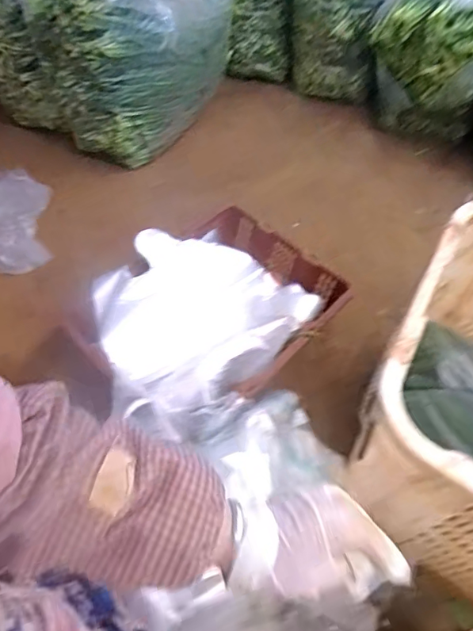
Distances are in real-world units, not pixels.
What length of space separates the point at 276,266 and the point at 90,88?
60.2 centimetres

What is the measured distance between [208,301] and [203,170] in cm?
50.0

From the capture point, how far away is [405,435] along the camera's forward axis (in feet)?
1.87

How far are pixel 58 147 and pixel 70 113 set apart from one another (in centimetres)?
14.8

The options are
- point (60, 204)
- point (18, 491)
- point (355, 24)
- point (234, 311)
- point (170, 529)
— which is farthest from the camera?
point (355, 24)

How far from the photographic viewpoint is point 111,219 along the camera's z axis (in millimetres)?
1225

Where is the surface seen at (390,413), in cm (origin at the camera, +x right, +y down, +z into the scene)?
(16.6, 10.2, 57.5)

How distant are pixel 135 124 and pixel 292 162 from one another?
43.7 centimetres

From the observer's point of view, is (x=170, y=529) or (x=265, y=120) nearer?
(x=170, y=529)

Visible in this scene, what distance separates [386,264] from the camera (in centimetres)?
118.8

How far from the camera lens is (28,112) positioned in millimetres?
1273

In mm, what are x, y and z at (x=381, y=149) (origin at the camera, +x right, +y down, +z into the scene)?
(415, -483, 1391)

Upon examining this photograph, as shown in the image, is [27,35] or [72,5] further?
[27,35]

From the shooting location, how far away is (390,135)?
1446 millimetres

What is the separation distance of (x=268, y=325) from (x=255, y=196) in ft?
1.54

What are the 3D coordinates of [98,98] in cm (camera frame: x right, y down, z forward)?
(-33.0, -51.7, 108.4)

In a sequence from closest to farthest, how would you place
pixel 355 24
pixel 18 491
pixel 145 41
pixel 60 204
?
pixel 18 491, pixel 145 41, pixel 60 204, pixel 355 24

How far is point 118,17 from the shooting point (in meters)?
1.00

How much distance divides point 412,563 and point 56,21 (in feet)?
3.94

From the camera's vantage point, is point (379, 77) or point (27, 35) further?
point (379, 77)

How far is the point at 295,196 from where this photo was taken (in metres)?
1.26

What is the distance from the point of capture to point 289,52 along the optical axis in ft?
4.74

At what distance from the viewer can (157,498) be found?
1.196 feet
